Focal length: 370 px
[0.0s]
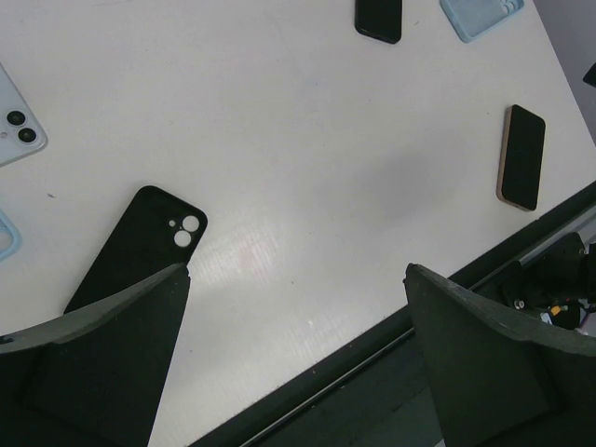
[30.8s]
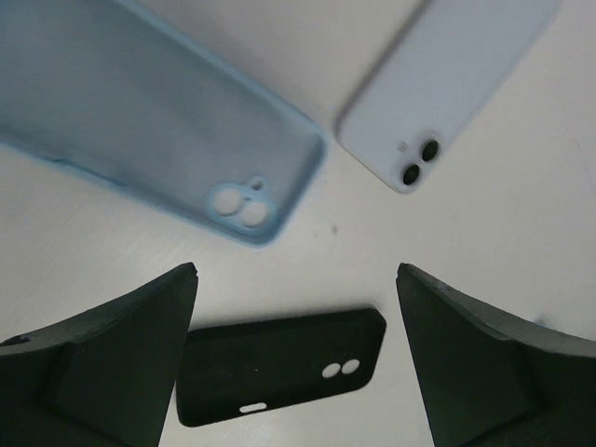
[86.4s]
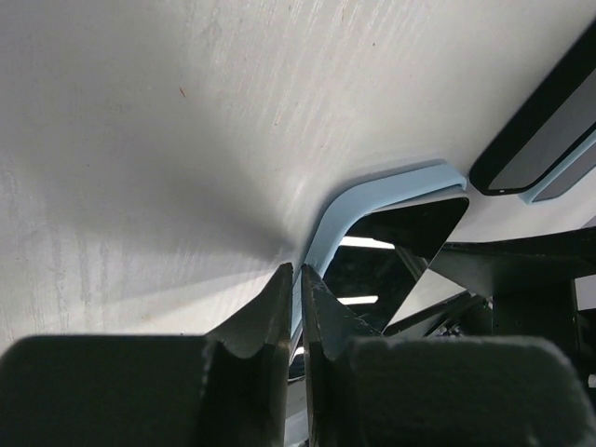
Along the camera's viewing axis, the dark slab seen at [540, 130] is 164 millimetres out.
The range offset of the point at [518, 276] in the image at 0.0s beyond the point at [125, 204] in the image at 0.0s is 169 millimetres.
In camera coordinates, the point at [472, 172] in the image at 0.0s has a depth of 529 millimetres.
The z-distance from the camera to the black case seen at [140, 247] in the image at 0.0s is 354 millimetres.
